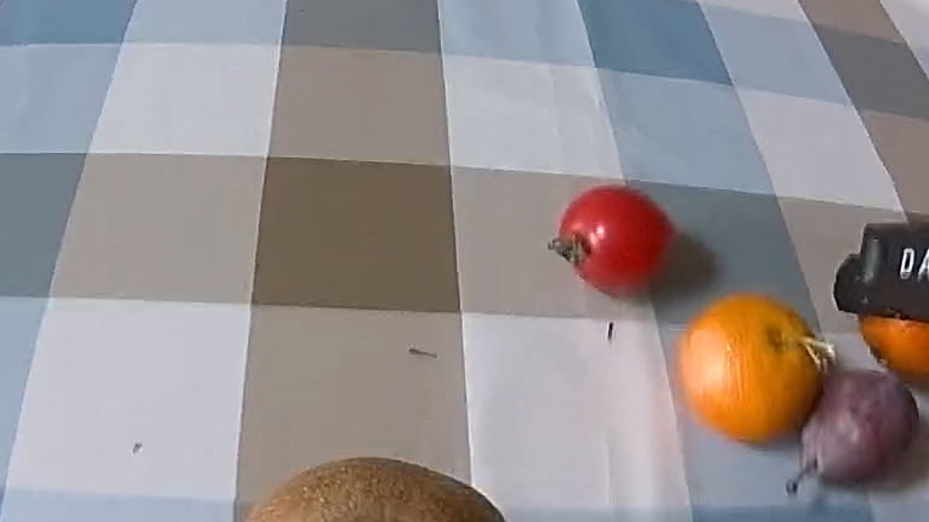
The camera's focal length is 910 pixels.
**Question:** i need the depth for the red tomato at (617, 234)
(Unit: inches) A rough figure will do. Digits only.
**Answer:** 10

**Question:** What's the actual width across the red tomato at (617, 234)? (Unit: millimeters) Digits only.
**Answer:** 33

